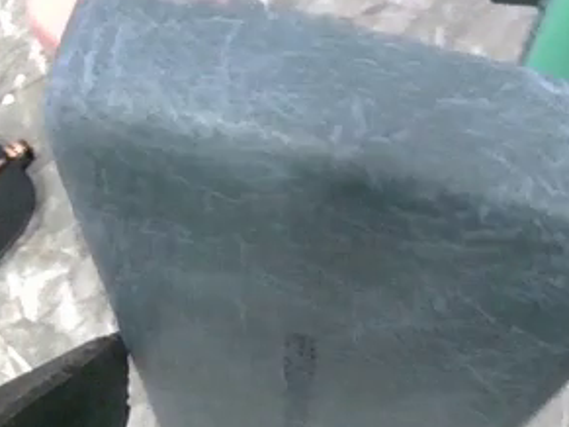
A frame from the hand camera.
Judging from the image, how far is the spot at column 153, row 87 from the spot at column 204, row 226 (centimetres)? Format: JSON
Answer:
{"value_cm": 1.8}
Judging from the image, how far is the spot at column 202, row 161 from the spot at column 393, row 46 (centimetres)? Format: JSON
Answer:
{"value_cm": 2.1}
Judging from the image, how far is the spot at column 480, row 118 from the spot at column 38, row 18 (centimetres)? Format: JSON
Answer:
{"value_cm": 32.7}
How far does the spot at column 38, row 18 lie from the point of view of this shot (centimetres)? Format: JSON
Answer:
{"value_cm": 37.4}
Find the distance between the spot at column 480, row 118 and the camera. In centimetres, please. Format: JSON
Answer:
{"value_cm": 7.9}
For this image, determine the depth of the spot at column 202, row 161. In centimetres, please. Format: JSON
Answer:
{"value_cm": 8.0}
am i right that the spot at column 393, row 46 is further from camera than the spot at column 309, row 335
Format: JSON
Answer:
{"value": false}
